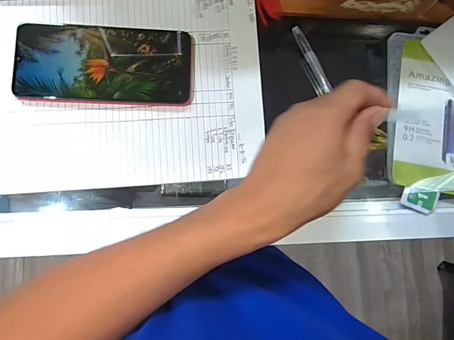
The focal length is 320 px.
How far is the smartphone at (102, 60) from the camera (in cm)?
30.3
